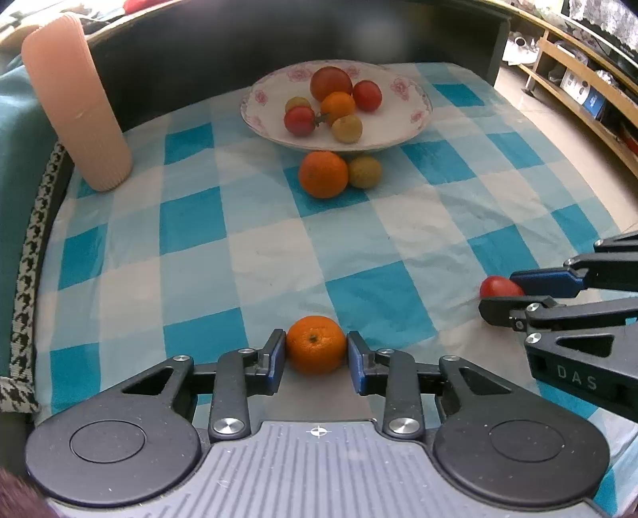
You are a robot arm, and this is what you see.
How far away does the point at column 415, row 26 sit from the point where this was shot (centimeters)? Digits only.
27.7
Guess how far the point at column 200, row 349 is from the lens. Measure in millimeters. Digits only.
167
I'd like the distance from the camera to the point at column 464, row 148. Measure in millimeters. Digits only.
253
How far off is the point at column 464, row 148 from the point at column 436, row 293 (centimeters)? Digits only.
16.8
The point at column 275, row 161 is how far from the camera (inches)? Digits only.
9.7
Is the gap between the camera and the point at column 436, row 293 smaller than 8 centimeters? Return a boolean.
false
